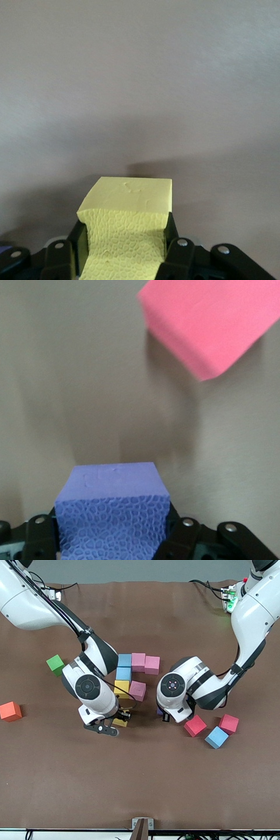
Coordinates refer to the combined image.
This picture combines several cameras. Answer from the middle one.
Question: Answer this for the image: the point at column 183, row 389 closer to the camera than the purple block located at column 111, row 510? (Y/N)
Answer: N

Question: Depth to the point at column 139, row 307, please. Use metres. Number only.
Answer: 0.173

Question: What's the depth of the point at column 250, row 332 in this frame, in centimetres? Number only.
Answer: 11.2

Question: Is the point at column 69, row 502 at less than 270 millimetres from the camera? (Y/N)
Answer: Y

